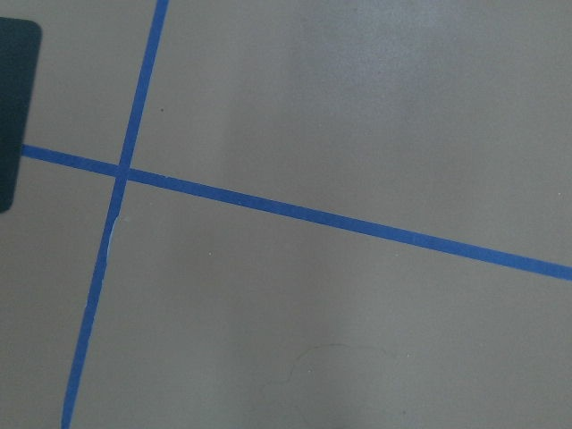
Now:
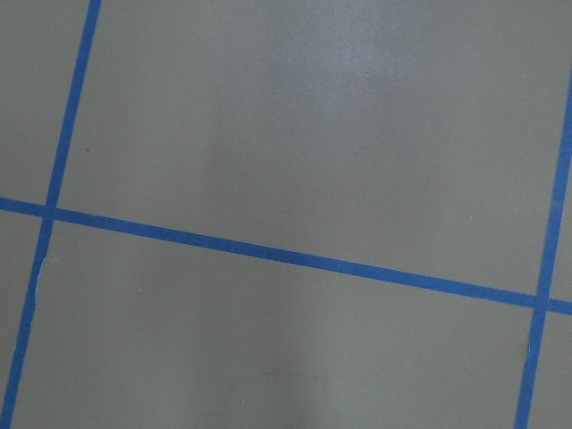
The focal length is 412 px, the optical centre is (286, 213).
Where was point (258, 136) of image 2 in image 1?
[336, 100]
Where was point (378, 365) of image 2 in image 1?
[452, 343]
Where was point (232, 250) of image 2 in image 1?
[305, 218]
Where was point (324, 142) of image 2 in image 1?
[406, 109]
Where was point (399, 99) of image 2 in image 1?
[489, 65]
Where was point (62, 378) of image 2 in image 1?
[130, 337]
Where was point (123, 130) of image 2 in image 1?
[198, 92]
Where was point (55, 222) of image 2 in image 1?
[128, 182]
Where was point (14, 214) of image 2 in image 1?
[88, 173]
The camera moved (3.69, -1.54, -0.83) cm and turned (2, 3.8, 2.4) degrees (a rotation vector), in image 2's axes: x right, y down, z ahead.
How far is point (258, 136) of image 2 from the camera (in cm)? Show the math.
Match in image 1: (336, 100)
Lens distortion: small
Corrected for the turn = (336, 100) rotated by (-2, -3.8, -2.4) degrees = (304, 114)
Parallax in x = 304 - 258 = 46 px
Pixels from centre = 304 - 286 = 18 px
Depth = (focal length * move right - pixels from centre * move ahead) / parallax = (412 * 3.69 - 18 * (-0.83)) / 46 = (1520.28 - (-14.94)) / 46 = 1535.22 / 46 = 33.4 cm
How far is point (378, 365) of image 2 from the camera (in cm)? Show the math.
Match in image 1: (452, 343)
Lens distortion: small
Corrected for the turn = (452, 343) rotated by (-2, -3.8, -2.4) degrees = (428, 349)
Parallax in x = 428 - 378 = 50 px
Pixels from centre = 428 - 286 = 142 px
Depth = (focal length * move right - pixels from centre * move ahead) / parallax = (412 * 3.69 - 142 * (-0.83)) / 50 = (1520.28 - (-117.86)) / 50 = 1638.14 / 50 = 32.8 cm
